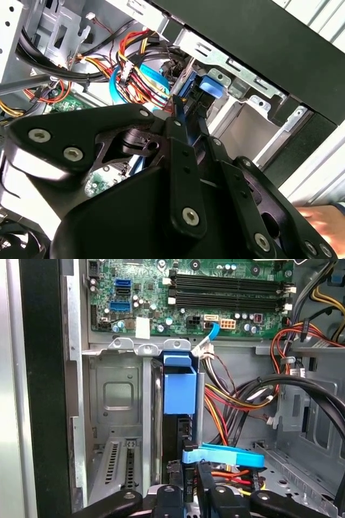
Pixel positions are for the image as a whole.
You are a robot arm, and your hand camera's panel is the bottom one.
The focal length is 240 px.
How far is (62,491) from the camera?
0.138m

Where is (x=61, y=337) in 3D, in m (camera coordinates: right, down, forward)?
(-0.058, -0.027, 0.125)

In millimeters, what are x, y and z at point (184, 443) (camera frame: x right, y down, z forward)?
(8, 37, 162)

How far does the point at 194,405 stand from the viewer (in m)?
0.160

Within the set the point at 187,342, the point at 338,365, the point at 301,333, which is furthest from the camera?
the point at 301,333

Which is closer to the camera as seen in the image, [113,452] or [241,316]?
[113,452]

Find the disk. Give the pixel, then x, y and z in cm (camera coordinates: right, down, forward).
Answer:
(177, 437), at (0.3, 3.4, 16.6)

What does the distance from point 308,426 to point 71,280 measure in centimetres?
34.2

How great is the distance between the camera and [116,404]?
0.308 m

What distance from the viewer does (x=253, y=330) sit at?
29.5 centimetres

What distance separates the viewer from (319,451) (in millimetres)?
259

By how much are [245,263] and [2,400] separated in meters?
0.338

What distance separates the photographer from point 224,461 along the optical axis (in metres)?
0.157

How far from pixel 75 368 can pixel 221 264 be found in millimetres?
230

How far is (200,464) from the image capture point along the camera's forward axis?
14.7 centimetres

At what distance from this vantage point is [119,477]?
218 millimetres

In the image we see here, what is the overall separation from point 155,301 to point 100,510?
0.775 ft

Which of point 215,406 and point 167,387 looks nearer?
point 167,387
